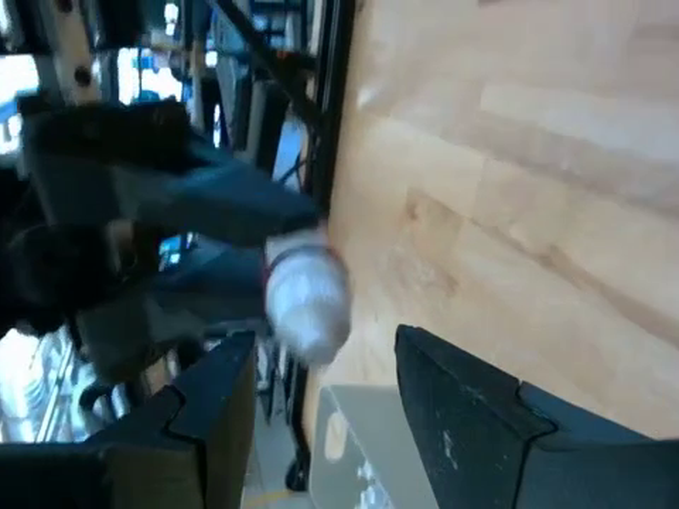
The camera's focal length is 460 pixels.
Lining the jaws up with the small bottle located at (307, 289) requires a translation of 0.5 centimeters to the left and 1.7 centimeters up.
